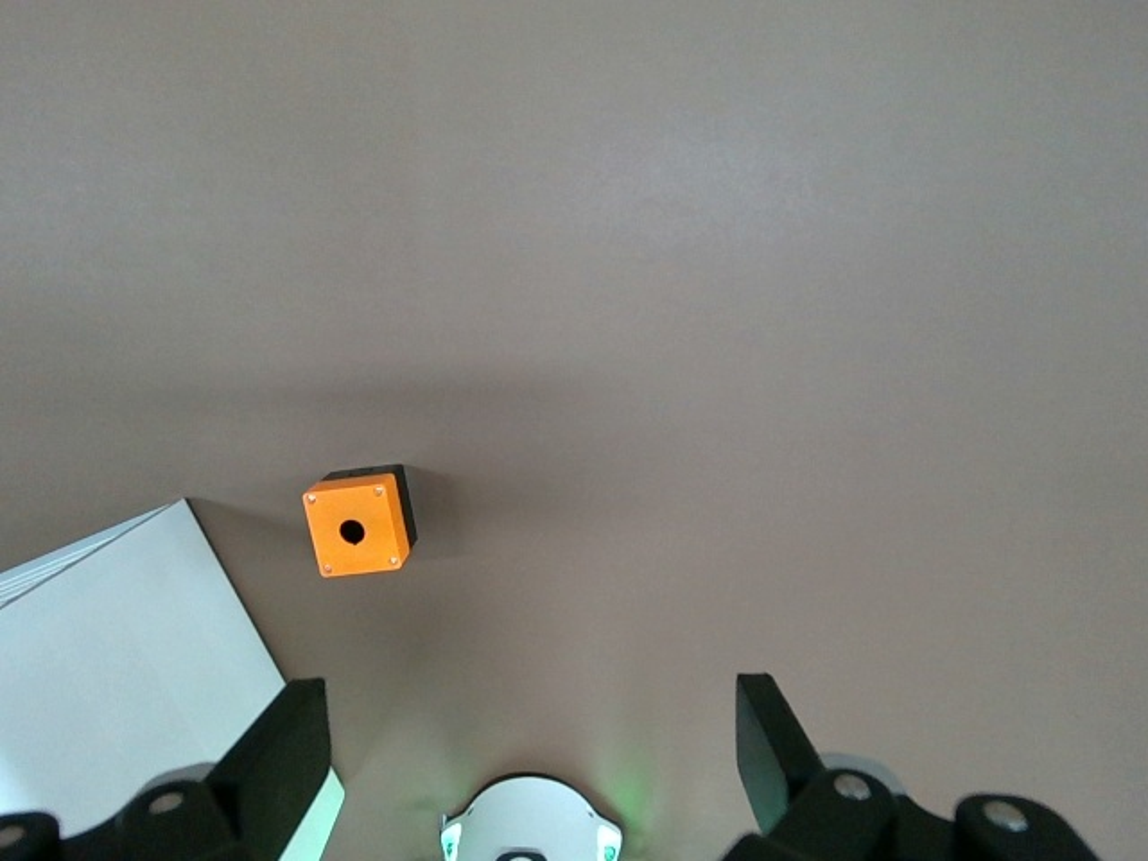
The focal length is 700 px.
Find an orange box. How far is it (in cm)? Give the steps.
Pixel: (361, 519)
Opposite edges: (311, 530), (412, 513)
Span in pixels = sqrt((412 - 311)^2 + (530 - 513)^2) = 102 px
Actual span ≈ 8.6 cm
Distance from the camera = focal length * actual span / span in pixels = 700 * 8.6 / 102 = 59.0 cm
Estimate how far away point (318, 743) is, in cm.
14.6
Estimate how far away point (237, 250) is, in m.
0.595
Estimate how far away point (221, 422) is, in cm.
63.3
